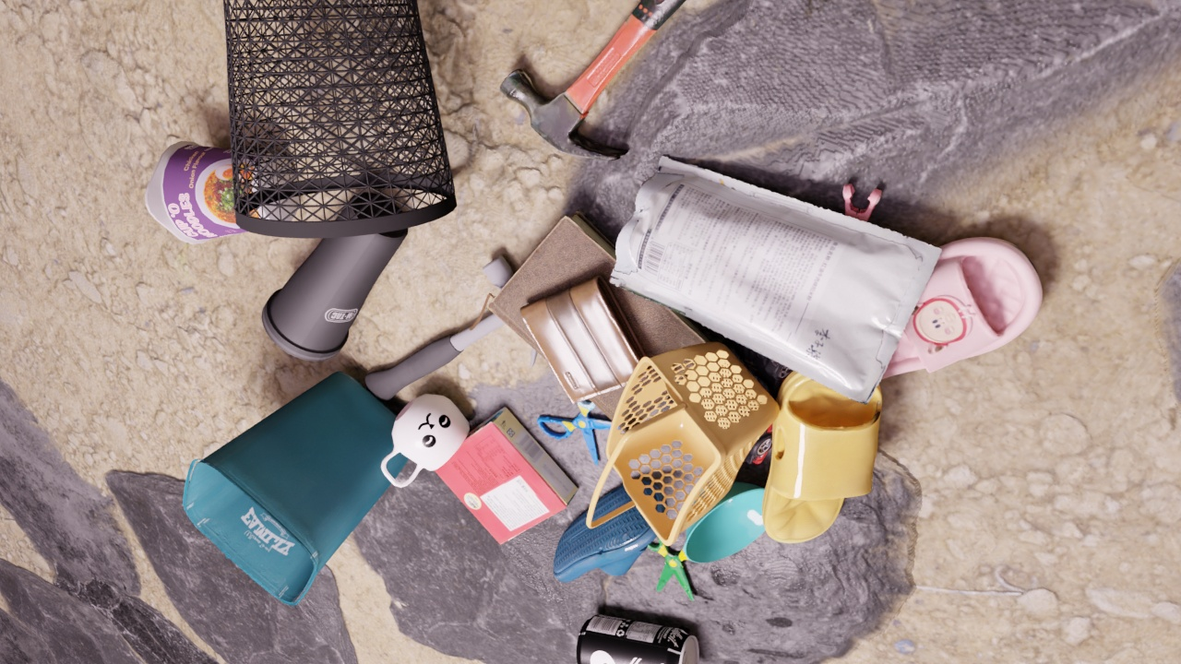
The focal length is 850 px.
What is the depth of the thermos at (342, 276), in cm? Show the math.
Edges: (395, 204), (277, 346)
Physical size parallel to the image plane ≈ 21.8 cm
Apparent size = sqrt((395 - 277)^2 + (346 - 204)^2) = 185 px
Distance = focal length * physical size / apparent size = 850 * 21.8 / 185 = 100.2 cm
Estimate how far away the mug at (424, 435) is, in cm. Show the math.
Edges: (383, 475), (455, 404)
Physical size parallel to the image plane ≈ 12.7 cm
Apparent size = sqrt((455 - 383)^2 + (475 - 404)^2) = 101 px
Distance = focal length * physical size / apparent size = 850 * 12.7 / 101 = 106.9 cm
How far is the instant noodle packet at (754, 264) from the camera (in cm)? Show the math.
Edges: (635, 195), (907, 324)
Physical size parallel to the image plane ≈ 27.4 cm
Apparent size = sqrt((907 - 635)^2 + (324 - 195)^2) = 301 px
Distance = focal length * physical size / apparent size = 850 * 27.4 / 301 = 77.4 cm
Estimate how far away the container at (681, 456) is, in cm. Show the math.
Edges: (714, 342), (593, 526)
Physical size parallel to the image plane ≈ 21.3 cm
Apparent size = sqrt((714 - 593)^2 + (526 - 342)^2) = 220 px
Distance = focal length * physical size / apparent size = 850 * 21.3 / 220 = 82.3 cm
